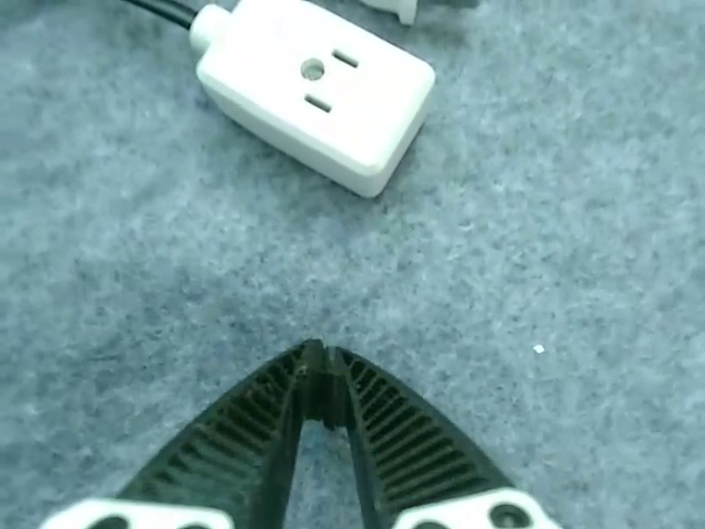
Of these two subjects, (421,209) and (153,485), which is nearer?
(153,485)

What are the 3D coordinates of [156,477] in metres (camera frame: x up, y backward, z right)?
(-0.036, -0.084, -0.035)

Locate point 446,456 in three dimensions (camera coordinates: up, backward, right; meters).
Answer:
(-0.035, -0.090, 0.014)

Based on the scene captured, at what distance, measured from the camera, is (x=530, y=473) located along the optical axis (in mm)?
130

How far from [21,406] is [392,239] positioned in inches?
4.12

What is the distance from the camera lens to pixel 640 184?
5.40 inches

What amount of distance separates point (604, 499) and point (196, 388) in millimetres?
109

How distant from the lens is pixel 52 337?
12.9cm

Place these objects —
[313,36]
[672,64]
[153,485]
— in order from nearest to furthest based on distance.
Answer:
[153,485] → [313,36] → [672,64]

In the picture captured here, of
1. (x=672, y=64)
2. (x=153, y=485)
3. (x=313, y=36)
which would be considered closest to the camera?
(x=153, y=485)

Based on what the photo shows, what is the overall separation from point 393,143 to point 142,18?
87 mm

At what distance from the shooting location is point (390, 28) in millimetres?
142

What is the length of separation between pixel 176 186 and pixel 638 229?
0.13 metres

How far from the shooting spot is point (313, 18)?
12.0 centimetres

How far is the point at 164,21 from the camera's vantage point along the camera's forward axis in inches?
5.65

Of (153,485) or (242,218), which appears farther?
(242,218)

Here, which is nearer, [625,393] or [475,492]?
[475,492]

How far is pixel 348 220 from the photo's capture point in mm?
138

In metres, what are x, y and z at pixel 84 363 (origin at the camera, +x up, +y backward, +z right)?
(-0.025, -0.128, -0.072)

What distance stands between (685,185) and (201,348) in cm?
13.8

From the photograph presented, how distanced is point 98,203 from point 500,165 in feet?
0.36

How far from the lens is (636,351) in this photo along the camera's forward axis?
133 mm

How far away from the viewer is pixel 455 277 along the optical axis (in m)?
0.14
